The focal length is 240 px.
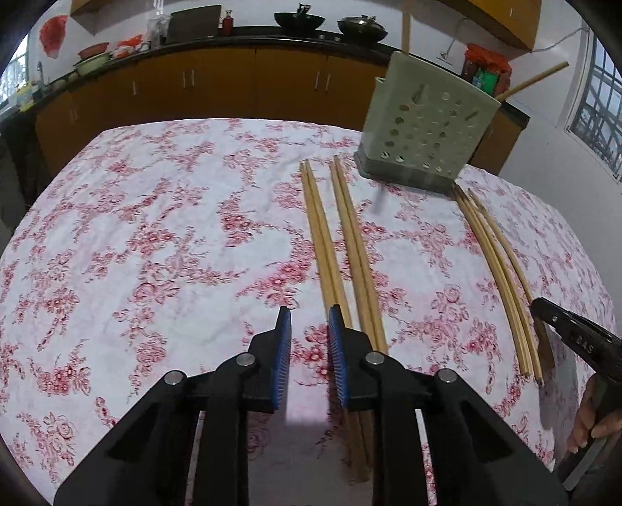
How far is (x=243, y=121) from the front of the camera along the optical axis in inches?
12.13

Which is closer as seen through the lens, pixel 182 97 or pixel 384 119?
pixel 384 119

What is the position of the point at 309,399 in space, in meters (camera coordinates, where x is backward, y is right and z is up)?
(-0.109, 0.000, -0.077)

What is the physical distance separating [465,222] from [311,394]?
0.25m

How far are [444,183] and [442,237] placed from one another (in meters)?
0.10

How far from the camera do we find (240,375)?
72 millimetres

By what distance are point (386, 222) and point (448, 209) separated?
105 millimetres

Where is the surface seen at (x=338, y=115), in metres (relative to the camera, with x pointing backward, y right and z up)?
(-1.227, 0.167, 0.801)

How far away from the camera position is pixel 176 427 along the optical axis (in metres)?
0.05

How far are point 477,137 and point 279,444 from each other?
1.073 ft

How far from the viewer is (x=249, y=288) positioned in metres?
0.15

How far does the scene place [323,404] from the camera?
0.11 meters

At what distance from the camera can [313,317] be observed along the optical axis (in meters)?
0.14

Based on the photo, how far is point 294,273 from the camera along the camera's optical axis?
0.16m

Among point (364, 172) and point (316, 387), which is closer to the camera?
point (316, 387)

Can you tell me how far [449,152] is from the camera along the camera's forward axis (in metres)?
0.22

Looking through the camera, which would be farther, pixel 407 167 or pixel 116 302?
pixel 407 167

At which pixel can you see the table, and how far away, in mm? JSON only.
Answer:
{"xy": [136, 233], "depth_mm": 156}
